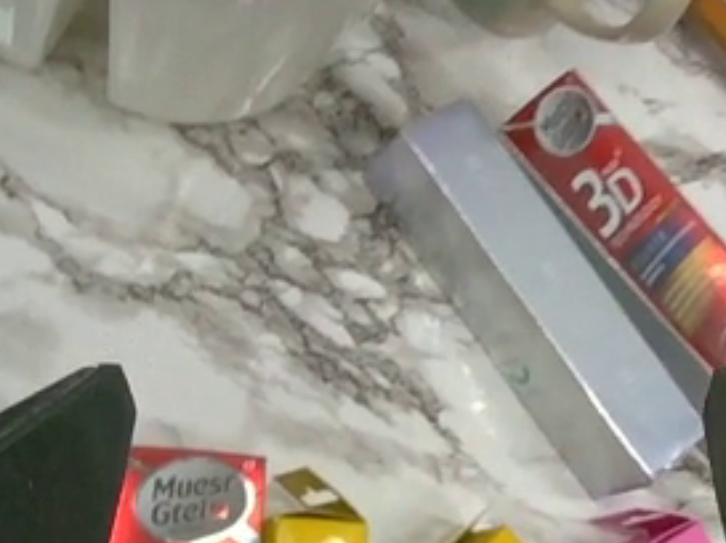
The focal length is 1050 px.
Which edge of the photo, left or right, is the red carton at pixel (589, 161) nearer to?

right

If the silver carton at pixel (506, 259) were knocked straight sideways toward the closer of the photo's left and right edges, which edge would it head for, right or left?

right

